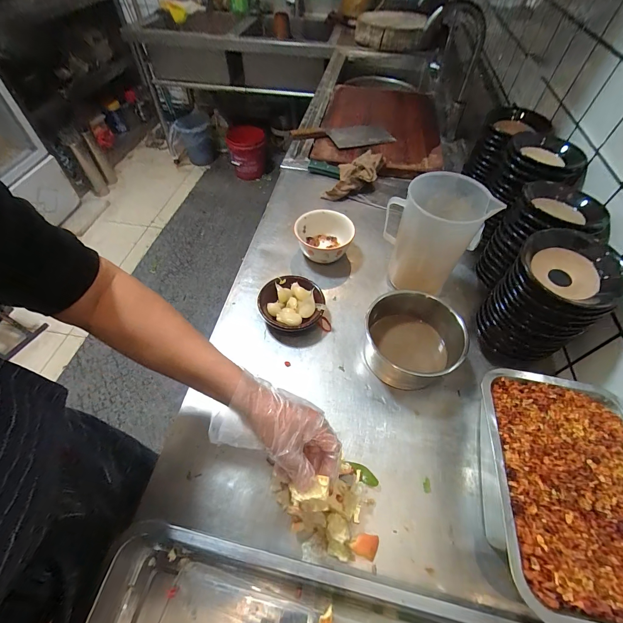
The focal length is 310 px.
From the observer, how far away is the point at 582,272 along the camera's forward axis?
403 millimetres

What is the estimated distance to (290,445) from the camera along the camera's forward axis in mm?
329

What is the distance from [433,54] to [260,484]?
1.723 m

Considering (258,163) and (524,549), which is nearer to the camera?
(524,549)

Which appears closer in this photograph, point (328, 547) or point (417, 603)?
point (417, 603)

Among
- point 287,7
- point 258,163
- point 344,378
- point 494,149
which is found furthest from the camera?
point 258,163

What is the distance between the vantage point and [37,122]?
66.93 inches

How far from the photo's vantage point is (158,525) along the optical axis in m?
0.349

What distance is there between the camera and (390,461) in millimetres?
441

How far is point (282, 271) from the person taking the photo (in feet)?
2.142

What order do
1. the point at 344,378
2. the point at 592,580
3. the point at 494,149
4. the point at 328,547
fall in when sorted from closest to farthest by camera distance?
the point at 592,580 → the point at 328,547 → the point at 344,378 → the point at 494,149

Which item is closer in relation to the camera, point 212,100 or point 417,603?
point 417,603

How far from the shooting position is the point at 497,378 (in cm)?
41.9

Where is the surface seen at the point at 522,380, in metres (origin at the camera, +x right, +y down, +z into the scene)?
(0.283, 0.092, 0.412)

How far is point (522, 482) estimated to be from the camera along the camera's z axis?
0.336 meters

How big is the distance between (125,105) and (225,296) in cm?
171.7

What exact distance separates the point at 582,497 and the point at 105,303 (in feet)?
1.785

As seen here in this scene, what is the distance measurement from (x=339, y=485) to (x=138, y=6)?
2.667m

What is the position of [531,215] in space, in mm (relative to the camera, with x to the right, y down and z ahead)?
(343, -150, 480)

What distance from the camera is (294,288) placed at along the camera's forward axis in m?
0.594

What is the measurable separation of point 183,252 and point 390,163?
1.337 m

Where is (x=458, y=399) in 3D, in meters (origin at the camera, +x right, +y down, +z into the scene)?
(0.237, 0.142, 0.494)

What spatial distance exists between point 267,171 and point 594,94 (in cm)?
191.9
